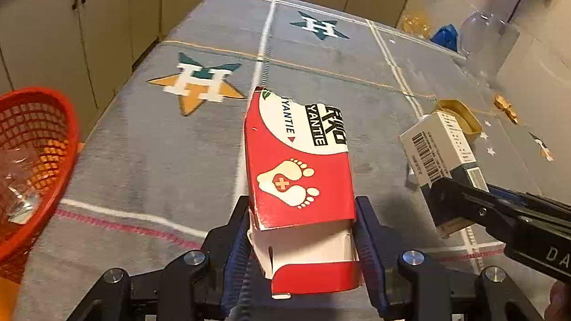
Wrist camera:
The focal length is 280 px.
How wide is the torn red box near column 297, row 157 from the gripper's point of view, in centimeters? That'd be about 4.1 cm.
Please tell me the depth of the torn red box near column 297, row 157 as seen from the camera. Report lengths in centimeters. 11.8 cm, roughly.
